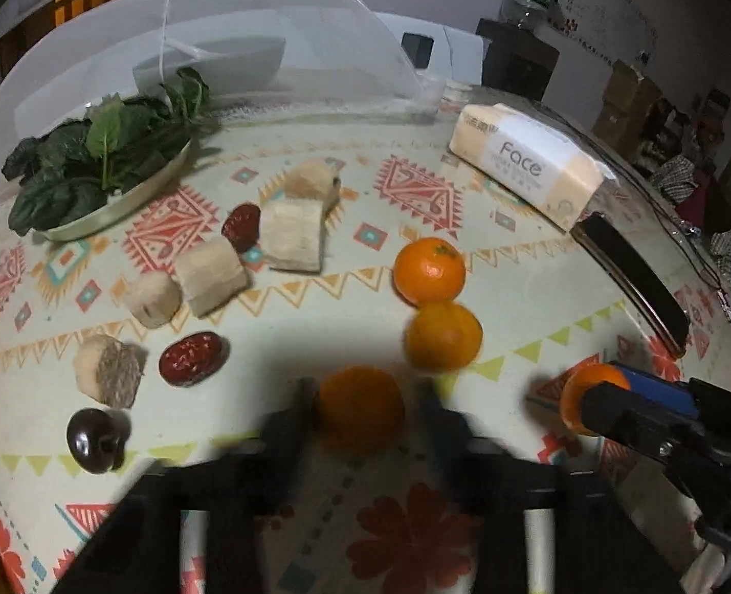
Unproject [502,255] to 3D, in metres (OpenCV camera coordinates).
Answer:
(0.092, -0.029, 0.197)

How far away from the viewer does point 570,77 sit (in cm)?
131.3

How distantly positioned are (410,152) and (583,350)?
21.8cm

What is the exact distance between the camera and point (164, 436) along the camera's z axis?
10.3cm

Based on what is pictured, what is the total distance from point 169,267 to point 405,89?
28.3 cm

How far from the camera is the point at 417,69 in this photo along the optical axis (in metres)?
0.42

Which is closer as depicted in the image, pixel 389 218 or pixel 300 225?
pixel 300 225

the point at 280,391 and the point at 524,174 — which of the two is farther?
the point at 524,174

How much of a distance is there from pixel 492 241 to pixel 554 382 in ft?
0.34

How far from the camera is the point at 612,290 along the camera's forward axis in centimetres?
19.8

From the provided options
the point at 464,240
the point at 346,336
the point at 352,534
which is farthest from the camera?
the point at 464,240

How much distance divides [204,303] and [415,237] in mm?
129

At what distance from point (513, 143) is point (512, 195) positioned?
1.94 inches

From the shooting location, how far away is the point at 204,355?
4.51 inches

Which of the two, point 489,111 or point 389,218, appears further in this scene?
point 489,111

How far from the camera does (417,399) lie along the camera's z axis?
13.1 centimetres

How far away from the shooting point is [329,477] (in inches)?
4.20

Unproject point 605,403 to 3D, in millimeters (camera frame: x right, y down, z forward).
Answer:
(83, 36, 80)

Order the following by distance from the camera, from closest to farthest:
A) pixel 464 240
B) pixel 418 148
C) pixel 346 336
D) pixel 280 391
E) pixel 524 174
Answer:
pixel 280 391 < pixel 346 336 < pixel 464 240 < pixel 524 174 < pixel 418 148

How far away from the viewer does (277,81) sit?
25.6 cm

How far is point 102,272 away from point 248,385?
0.13 metres

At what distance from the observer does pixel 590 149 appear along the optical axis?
44.8cm

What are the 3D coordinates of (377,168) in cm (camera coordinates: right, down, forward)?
(0.9, -10.4, 23.8)
